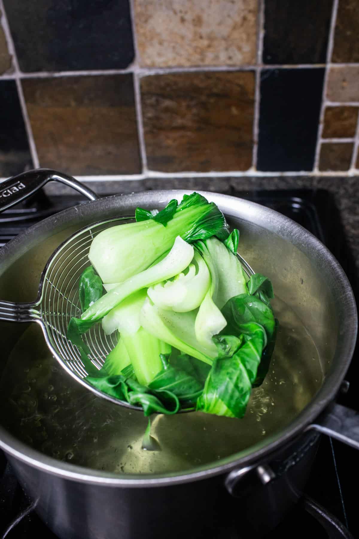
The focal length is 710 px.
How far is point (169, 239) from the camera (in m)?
0.50
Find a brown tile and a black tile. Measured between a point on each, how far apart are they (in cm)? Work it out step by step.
Brown tile: at (84, 124), depth ≈ 64.4 cm
Black tile: at (288, 118), depth ≈ 63.4 cm
Difference across the image ≈ 18.3 cm
Depth difference = 64.4 − 63.4 = 1.0 cm
Straight-line distance = √(difference across the image² + depth difference²) = √(18.3² + 1.0²) = 18.3 cm
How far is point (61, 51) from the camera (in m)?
0.61
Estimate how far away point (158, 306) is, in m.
0.47
